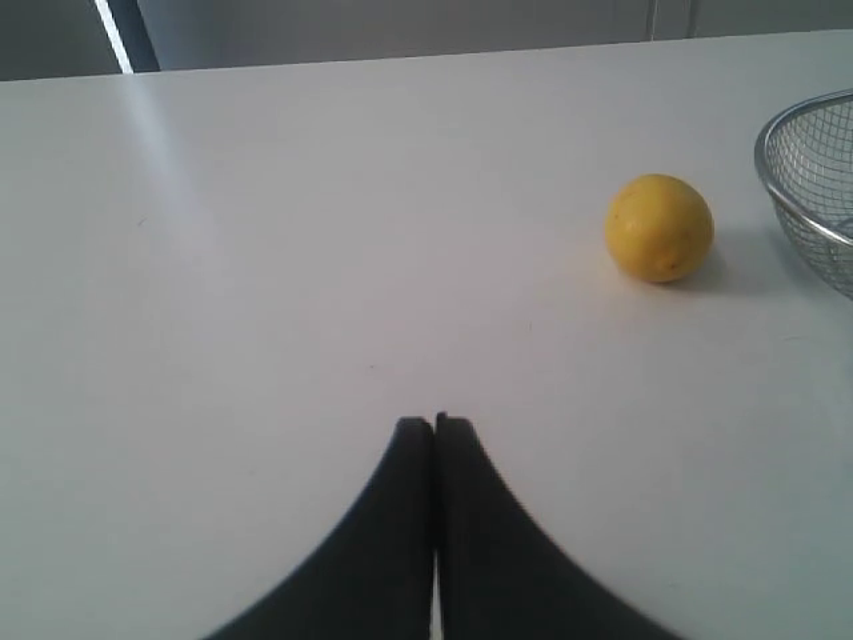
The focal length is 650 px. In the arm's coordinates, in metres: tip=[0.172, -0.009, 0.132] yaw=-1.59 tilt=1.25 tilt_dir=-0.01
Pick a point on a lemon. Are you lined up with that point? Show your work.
Lemon: pixel (659, 227)
Spot straight below the gripper: below the image
Error right in the image ≈ 0.118 m
Error up in the image ≈ 0.213 m
Image right, in the arm's axes = (cos(yaw), sin(yaw)) = (cos(-1.59), sin(-1.59)) = (-0.019, -1.000)
Image up, in the arm's axes = (-sin(yaw), cos(yaw)) = (1.000, -0.019)
Move = error right × image right + error up × image up = 0.118 × (-0.019, -1.000) + 0.213 × (1.000, -0.019) = (0.211, -0.122) m
Goal = tip + move = (0.172, -0.009) + (0.211, -0.122) = (0.383, -0.131) m
Distance to move = √(0.211² + (-0.122)²) = 0.244 m
Lined up (within 0.02 m)? 0.244 ≥ 0.02, so no
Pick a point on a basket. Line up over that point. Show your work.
Basket: pixel (804, 147)
Spot straight below the gripper: below the image
Error right in the image ≈ 0.223 m
Error up in the image ≈ 0.288 m
Image right, in the arm's axes = (cos(yaw), sin(yaw)) = (cos(-1.59), sin(-1.59)) = (-0.019, -1.000)
Image up, in the arm's axes = (-sin(yaw), cos(yaw)) = (1.000, -0.019)
Move = error right × image right + error up × image up = 0.223 × (-0.019, -1.000) + 0.288 × (1.000, -0.019) = (0.284, -0.228) m
Goal = tip + move = (0.172, -0.009) + (0.284, -0.228) = (0.456, -0.237) m
Distance to move = √(0.284² + (-0.228)²) = 0.364 m
Lined up before the move (within 0.02 m)? 0.364 ≥ 0.02, so no
